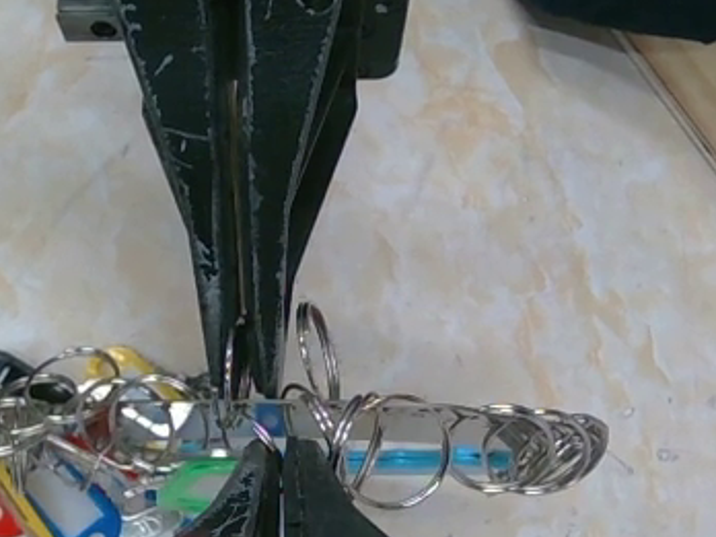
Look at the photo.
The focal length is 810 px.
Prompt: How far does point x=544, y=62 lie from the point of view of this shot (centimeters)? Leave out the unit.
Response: 40

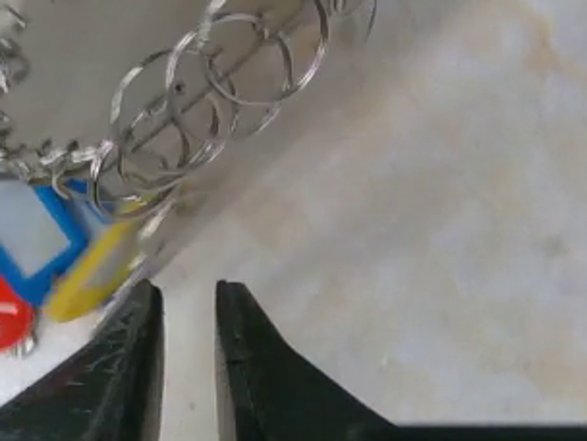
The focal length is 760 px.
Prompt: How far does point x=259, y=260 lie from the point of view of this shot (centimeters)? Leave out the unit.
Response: 20

